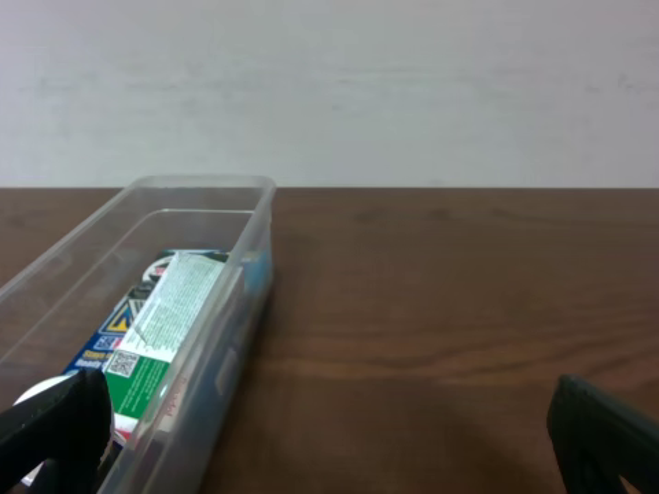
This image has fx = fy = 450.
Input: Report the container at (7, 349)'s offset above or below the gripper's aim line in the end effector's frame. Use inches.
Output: down 3.8 inches
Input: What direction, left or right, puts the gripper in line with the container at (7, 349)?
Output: left
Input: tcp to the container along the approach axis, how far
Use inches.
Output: approximately 5.6 inches
